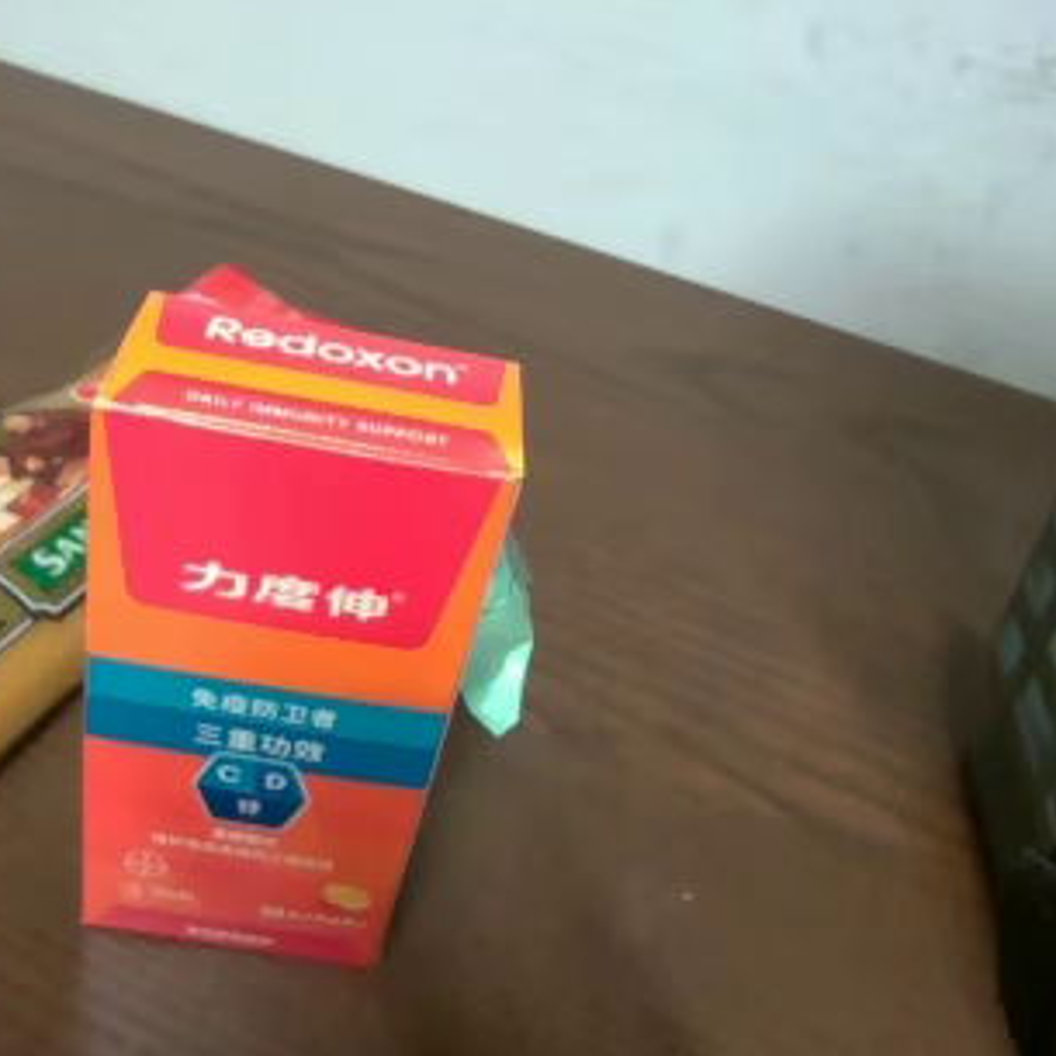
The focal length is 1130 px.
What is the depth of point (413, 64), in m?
0.600
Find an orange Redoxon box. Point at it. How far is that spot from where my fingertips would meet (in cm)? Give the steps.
Where the fingertips would meet: at (446, 898), depth ≈ 9.5 cm
Orange Redoxon box: at (306, 441), depth ≈ 17.5 cm
Forward = object depth − fingertip depth = 17.5 − 9.5 = 8.0 cm
Right of the fingertips ≈ -2.3 cm
Down from the fingertips ≈ -4.3 cm
Total distance = √(forward² + right² + down²) = √(8.0² + (-2.3)² + (-4.3)²) = 9.4 cm
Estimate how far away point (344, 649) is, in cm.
20.0
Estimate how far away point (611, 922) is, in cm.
28.5
